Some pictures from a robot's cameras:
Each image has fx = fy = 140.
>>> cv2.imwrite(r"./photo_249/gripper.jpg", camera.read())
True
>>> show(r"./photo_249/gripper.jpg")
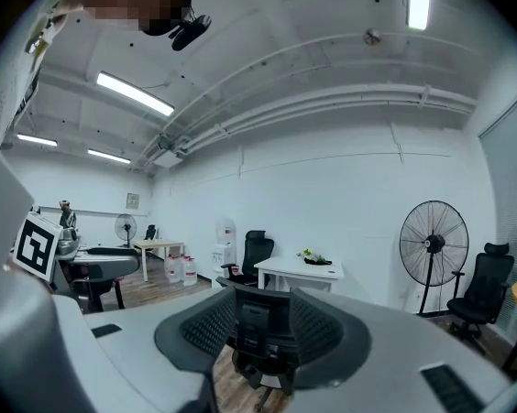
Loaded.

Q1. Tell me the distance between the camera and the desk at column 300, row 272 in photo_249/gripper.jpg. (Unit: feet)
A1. 4.5 ft.

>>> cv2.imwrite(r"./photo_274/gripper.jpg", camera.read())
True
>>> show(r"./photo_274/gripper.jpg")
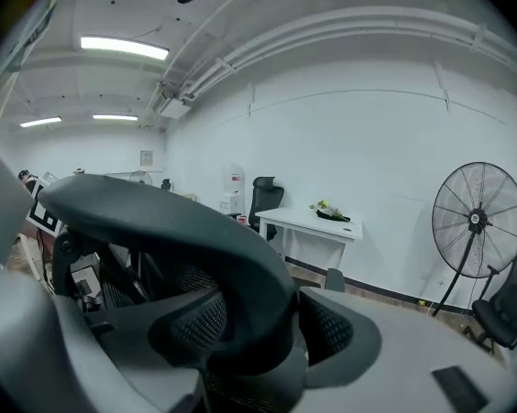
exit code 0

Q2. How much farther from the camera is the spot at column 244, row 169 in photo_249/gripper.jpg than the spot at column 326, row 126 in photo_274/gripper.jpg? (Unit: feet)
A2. 4.2 ft.

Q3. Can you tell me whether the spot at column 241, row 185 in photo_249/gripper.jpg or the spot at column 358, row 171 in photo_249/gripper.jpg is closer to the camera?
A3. The spot at column 358, row 171 in photo_249/gripper.jpg.

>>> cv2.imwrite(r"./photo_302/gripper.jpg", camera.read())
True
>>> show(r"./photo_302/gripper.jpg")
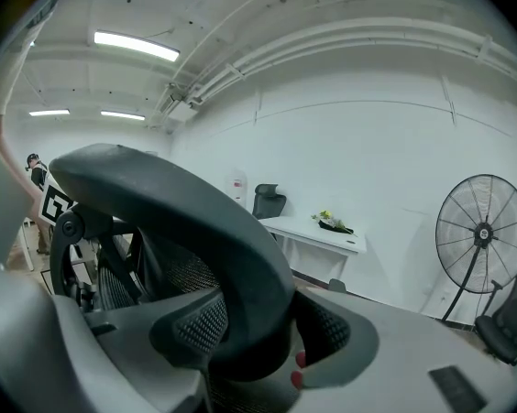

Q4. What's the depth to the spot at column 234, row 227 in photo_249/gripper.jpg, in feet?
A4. 8.6 ft.

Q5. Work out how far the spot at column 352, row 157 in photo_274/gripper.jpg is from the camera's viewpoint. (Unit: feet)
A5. 4.5 ft.

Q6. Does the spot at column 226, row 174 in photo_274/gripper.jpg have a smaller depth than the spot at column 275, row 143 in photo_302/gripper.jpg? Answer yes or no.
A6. No.

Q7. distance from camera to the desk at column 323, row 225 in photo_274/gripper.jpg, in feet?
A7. 3.8 ft.

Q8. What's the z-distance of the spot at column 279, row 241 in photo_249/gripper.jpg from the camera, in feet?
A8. 7.1 ft.

